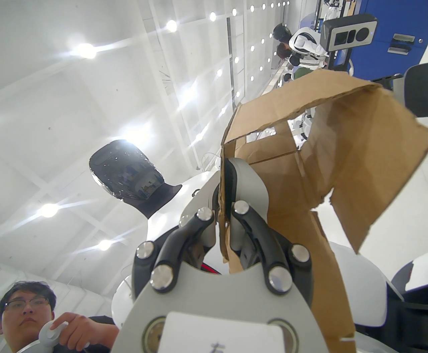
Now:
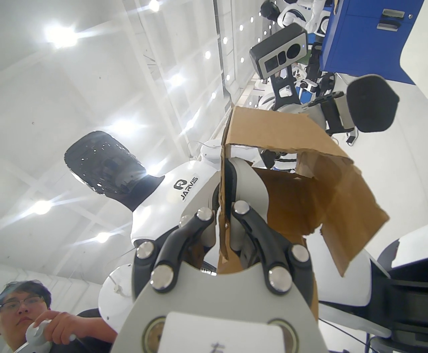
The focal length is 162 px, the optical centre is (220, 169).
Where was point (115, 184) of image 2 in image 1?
[134, 190]
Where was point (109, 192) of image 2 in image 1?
[128, 198]
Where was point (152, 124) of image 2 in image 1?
[162, 135]
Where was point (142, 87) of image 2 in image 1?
[155, 100]
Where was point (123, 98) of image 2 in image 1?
[137, 110]
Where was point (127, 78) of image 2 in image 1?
[142, 91]
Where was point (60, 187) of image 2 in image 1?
[69, 191]
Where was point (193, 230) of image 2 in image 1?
on the gripper
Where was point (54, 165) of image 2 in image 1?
[65, 170]
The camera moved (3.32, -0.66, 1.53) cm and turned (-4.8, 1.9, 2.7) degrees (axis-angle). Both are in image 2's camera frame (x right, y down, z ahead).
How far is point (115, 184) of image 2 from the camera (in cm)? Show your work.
Same point in image 1: (134, 190)
Lens distortion: too large to triangulate
Depth by eye ≈ 45.0 cm
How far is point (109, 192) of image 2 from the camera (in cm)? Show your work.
Same point in image 1: (128, 198)
Lens distortion: too large to triangulate
Depth by eye ≈ 45.5 cm
